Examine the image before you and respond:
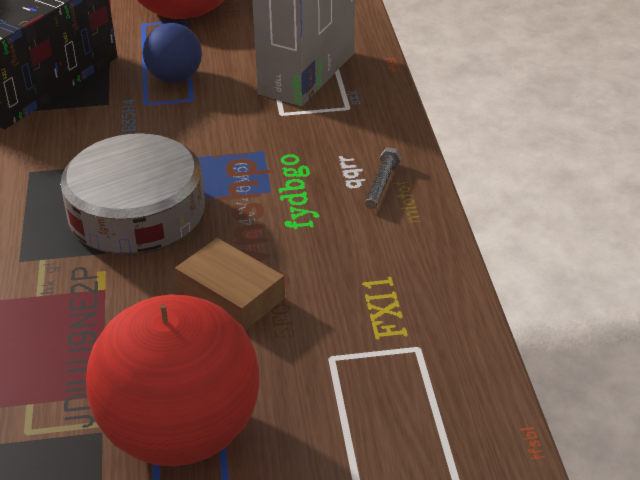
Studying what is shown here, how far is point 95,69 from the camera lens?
81.0 centimetres

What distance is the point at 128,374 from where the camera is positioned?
48.3cm

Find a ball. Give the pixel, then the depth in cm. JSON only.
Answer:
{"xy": [172, 52], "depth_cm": 76.8}

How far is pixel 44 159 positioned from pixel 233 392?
301 mm

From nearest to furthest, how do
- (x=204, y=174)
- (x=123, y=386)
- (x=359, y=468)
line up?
(x=123, y=386) < (x=359, y=468) < (x=204, y=174)

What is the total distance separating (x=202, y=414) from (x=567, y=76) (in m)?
1.805

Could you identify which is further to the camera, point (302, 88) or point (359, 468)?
point (302, 88)

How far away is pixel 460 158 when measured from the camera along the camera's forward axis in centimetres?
194.8

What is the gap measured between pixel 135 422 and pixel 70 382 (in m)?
0.100

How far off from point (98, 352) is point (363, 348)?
153 millimetres

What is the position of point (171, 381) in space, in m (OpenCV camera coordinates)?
(-0.066, 0.063, 0.480)

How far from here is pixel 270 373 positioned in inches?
22.59

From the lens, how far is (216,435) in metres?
0.495

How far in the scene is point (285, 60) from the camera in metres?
0.753

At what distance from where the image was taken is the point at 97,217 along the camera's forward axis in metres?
0.629

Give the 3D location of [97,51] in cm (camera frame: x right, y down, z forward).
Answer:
(-16.5, -14.0, 80.4)

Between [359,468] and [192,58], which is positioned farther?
[192,58]

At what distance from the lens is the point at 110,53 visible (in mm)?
818

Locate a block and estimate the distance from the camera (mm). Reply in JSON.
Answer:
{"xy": [231, 281], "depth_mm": 604}
